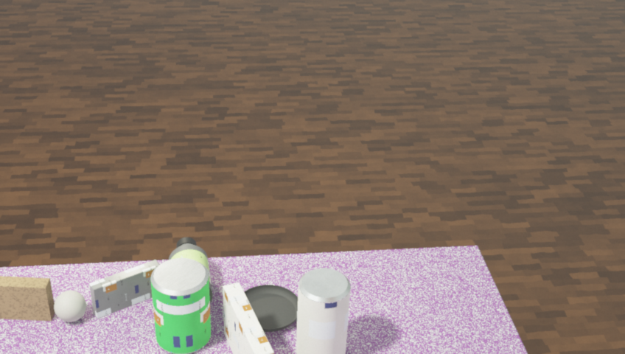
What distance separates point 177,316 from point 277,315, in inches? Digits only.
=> 6.5
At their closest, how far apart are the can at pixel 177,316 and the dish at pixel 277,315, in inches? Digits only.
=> 1.6
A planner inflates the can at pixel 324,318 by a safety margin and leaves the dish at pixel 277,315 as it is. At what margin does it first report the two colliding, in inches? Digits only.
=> 1.0
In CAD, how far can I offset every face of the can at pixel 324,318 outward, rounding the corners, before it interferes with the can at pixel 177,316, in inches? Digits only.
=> 4.6
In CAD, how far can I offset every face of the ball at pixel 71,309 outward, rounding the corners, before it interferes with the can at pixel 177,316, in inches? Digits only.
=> 4.1
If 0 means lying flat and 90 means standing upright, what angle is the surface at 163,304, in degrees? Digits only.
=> 90
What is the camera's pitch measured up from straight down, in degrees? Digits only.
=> 57
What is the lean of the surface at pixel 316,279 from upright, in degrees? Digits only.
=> 90
